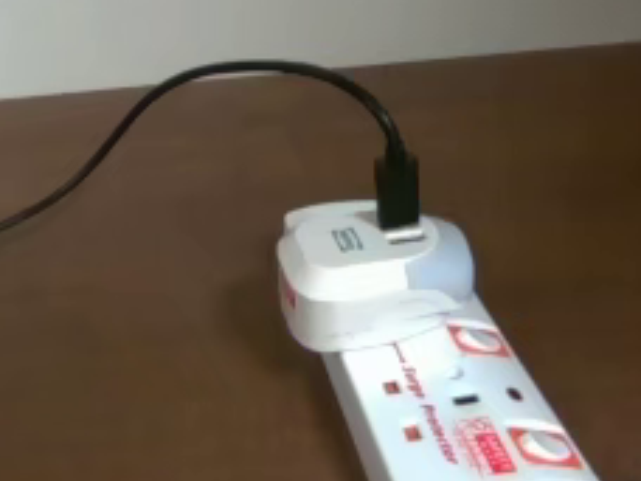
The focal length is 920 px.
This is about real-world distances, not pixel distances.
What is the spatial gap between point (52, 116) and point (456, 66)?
27.0 cm

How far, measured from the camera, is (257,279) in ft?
1.38

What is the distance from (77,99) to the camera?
1.918 ft

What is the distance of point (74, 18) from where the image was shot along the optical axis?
565 mm

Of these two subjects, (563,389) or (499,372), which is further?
(563,389)

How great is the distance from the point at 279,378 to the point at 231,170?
17.1cm

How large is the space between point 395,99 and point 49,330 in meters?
0.29

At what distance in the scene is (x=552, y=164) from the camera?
51.4 centimetres

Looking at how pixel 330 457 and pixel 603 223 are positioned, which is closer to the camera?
pixel 330 457

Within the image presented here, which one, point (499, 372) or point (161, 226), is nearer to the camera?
point (499, 372)

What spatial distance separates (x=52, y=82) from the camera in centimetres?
58.5

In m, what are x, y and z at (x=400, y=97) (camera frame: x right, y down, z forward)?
(0.049, -0.091, 0.588)

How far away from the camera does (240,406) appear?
35.1 cm

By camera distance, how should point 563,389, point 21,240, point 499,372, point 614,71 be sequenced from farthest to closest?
point 614,71 > point 21,240 > point 563,389 > point 499,372

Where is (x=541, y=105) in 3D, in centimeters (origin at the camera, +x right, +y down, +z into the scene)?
(13.1, -8.2, 57.7)

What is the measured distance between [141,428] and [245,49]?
0.33 metres

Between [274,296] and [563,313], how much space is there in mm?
121

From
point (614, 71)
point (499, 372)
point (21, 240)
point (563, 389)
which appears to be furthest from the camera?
point (614, 71)

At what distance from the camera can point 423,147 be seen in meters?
0.53

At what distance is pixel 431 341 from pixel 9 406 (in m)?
0.16

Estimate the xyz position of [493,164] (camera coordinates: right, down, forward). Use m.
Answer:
(0.091, -0.042, 0.514)

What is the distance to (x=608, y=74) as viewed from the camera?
0.62 meters

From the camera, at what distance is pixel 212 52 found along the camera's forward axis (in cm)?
59.9
